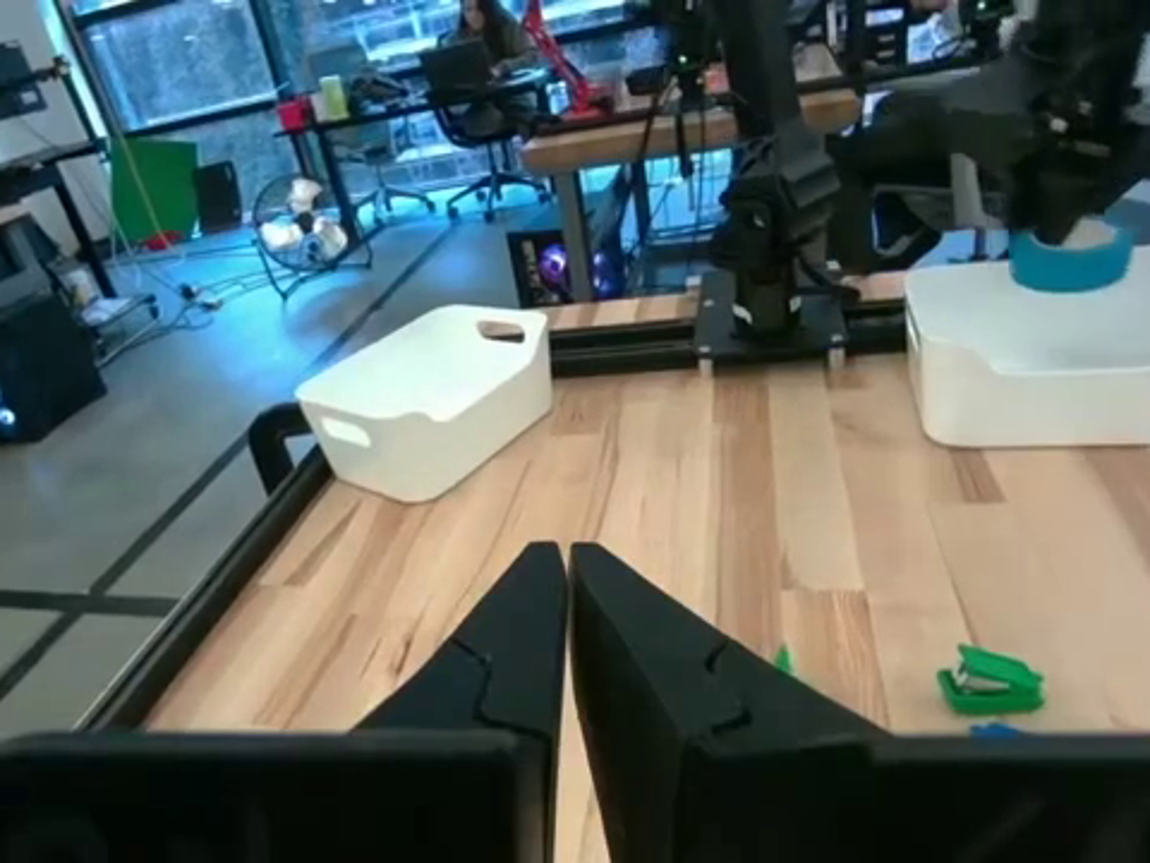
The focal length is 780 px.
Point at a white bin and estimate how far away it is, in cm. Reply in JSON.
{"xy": [391, 444], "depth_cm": 57.5}
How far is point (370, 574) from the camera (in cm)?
53.6
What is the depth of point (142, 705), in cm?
45.8
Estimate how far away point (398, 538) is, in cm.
56.7
